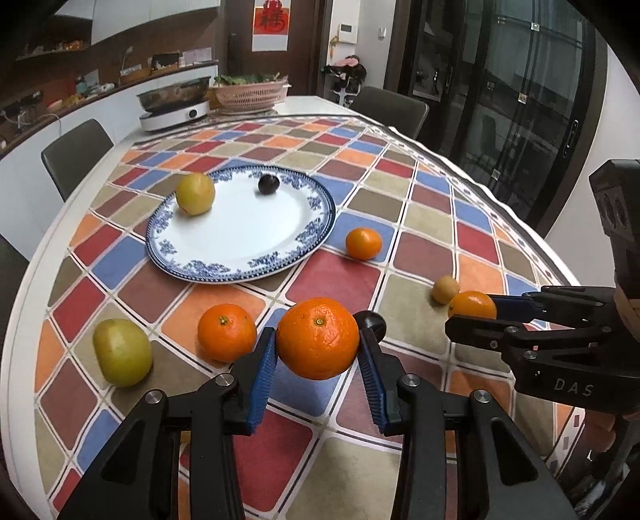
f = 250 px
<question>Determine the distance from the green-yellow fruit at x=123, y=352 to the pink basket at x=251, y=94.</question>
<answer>73.1 cm</answer>
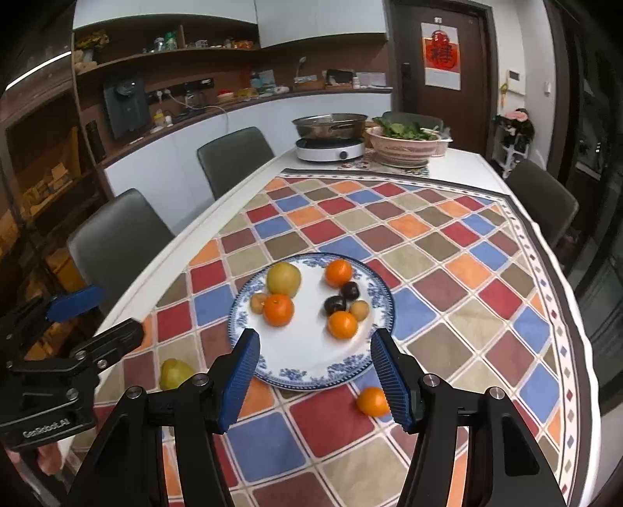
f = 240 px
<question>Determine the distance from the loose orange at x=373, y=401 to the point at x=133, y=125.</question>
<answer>152.9 cm</answer>
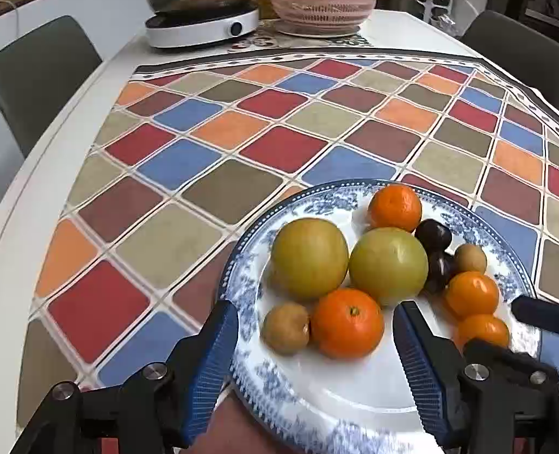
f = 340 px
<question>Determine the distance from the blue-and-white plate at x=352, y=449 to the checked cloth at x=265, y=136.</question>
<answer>29.5 cm</answer>
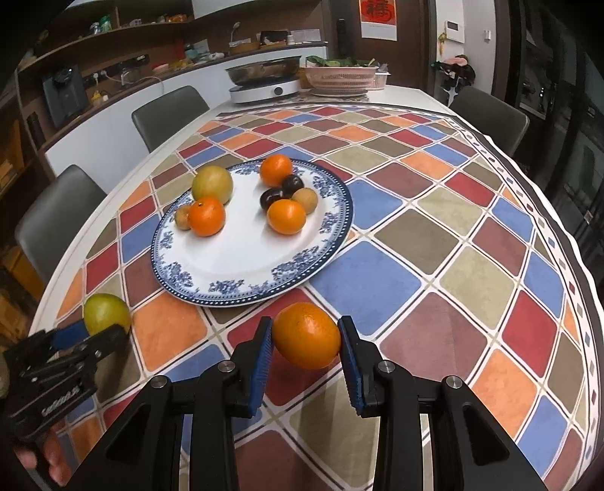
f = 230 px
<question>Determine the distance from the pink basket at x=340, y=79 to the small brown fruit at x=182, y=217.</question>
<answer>58.8 cm</answer>
